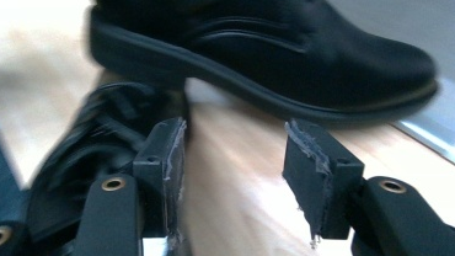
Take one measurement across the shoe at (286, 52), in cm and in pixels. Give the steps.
True size: about 26.4 cm
Edges: (91, 52), (423, 52)
Apparent size = 423 - 91 = 332 px
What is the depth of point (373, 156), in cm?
22.4
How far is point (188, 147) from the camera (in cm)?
24.6
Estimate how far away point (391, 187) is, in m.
0.07
